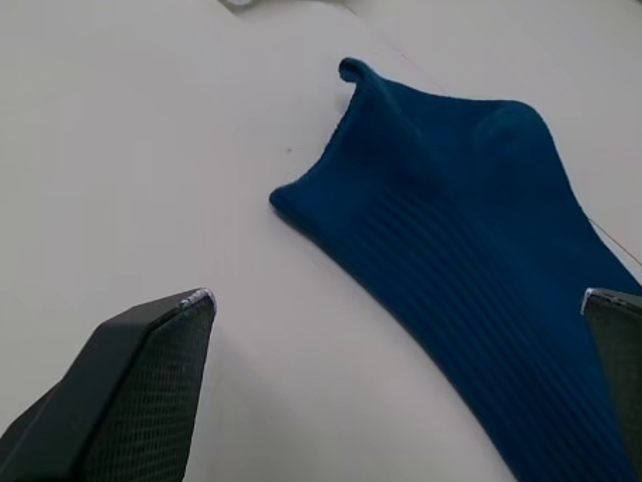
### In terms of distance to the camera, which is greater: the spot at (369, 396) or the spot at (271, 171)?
The spot at (271, 171).

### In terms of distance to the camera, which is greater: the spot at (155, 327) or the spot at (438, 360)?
The spot at (438, 360).

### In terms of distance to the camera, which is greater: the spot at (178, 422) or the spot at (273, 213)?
The spot at (273, 213).

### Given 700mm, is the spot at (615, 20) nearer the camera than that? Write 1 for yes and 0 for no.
1

